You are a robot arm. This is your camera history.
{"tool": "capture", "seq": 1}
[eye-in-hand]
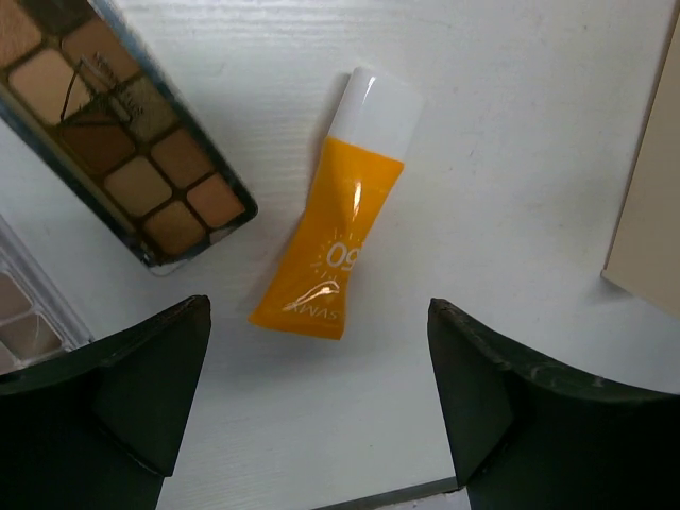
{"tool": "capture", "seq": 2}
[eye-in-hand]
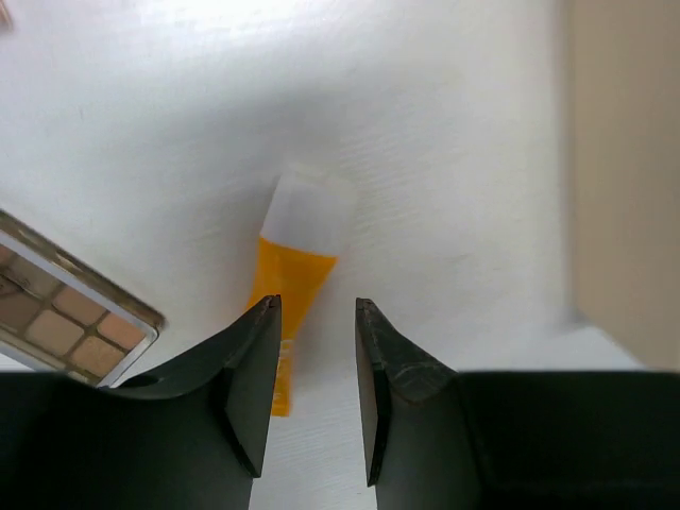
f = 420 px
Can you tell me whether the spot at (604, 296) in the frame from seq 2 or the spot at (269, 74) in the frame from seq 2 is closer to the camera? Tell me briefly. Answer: The spot at (269, 74) in the frame from seq 2.
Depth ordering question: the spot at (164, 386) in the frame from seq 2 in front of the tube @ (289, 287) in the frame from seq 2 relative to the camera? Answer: Yes.
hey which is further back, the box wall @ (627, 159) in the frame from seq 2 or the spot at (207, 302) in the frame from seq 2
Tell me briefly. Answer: My answer is the spot at (207, 302) in the frame from seq 2.
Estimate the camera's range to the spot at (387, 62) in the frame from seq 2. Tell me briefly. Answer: The depth is 155 millimeters.
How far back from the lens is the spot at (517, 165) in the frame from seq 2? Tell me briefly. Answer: It's 181 millimeters away.
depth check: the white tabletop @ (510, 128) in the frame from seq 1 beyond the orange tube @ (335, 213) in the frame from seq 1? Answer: Yes.
